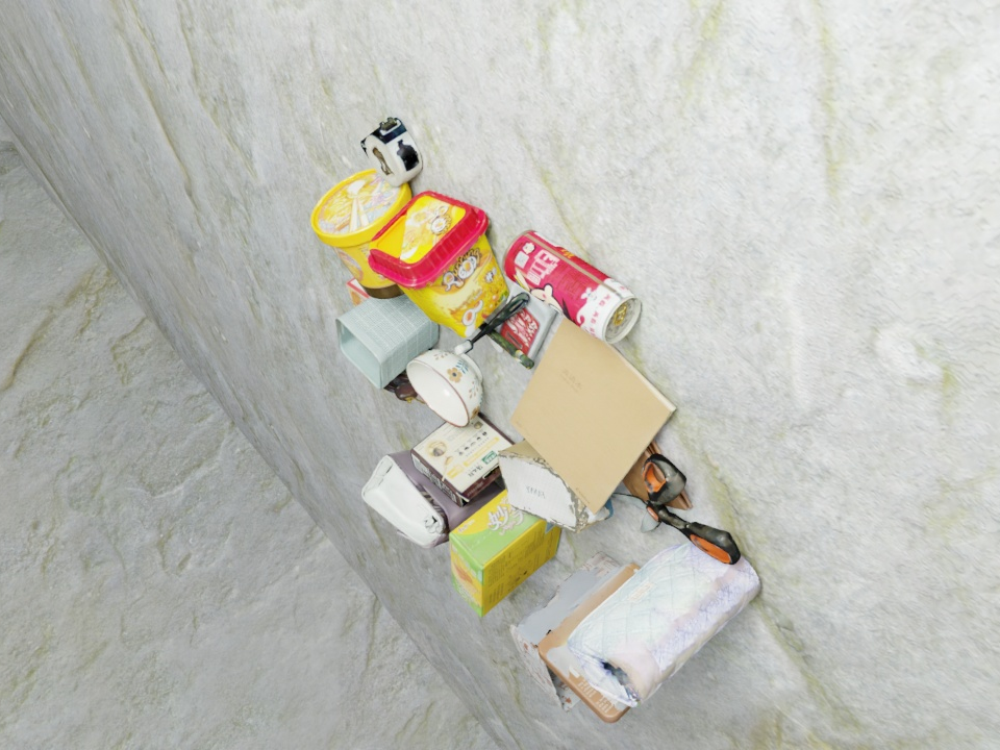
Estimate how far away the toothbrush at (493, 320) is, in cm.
105.8
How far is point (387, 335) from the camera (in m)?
1.220
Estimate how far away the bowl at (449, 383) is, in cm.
126.5
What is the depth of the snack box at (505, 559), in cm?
135.5
